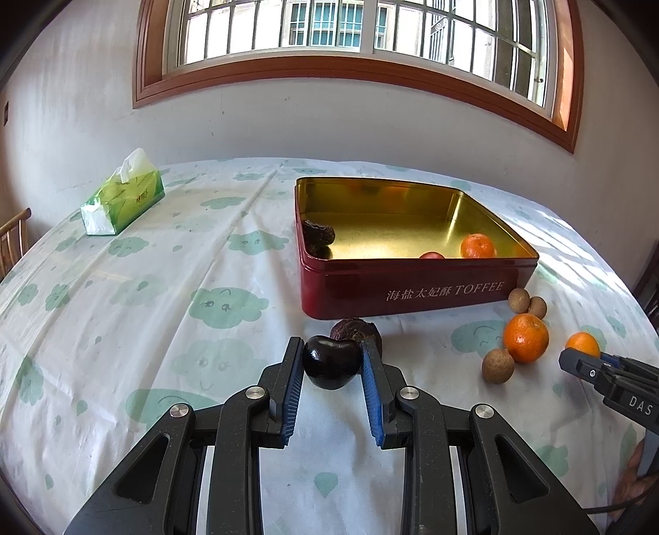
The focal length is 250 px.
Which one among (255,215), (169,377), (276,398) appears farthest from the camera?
(255,215)

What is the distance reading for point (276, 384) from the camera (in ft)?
0.274

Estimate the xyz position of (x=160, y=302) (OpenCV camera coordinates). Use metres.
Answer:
(-0.145, 0.020, 0.179)

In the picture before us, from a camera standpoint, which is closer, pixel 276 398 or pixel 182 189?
pixel 276 398

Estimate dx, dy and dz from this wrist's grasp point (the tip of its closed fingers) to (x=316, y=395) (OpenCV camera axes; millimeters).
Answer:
(-8, 33, 6)

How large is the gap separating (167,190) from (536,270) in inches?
24.48

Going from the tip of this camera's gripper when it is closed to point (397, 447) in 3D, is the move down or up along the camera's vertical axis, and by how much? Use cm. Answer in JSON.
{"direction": "down", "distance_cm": 1.9}

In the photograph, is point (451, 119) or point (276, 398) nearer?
point (276, 398)

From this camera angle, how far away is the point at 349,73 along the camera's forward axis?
492mm

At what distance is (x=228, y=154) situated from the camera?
25.48 inches

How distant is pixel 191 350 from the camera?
150 mm

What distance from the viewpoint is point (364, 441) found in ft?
0.376

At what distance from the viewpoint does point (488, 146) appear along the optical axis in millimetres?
571

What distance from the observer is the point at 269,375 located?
91 millimetres

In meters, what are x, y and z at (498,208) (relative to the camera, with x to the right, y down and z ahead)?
(0.350, -0.148, 0.433)

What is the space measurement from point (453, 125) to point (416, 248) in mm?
546

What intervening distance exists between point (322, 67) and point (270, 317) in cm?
65.0

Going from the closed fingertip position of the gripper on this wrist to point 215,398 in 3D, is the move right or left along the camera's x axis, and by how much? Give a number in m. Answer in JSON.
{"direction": "left", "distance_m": 0.069}

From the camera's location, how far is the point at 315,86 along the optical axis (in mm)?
526

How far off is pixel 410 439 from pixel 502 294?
20.2 centimetres

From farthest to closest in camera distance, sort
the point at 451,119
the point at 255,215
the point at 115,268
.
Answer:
the point at 451,119 > the point at 255,215 > the point at 115,268

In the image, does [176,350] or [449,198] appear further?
[449,198]

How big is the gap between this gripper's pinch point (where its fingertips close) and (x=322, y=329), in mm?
46

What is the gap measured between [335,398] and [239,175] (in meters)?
0.444

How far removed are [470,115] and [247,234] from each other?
2.249 ft

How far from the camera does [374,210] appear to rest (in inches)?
12.86

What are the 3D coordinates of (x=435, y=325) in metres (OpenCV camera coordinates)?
(0.081, 0.036, 0.183)
